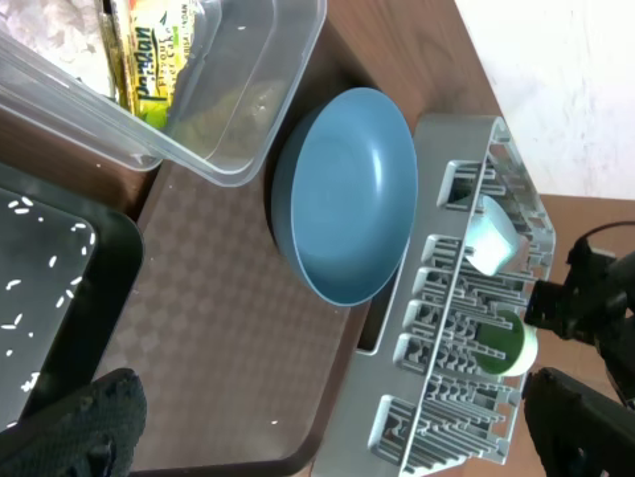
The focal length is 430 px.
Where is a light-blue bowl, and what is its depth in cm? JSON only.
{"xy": [345, 178], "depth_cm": 44.8}
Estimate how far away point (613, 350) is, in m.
0.434
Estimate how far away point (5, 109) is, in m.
0.220
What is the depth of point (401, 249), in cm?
46.8
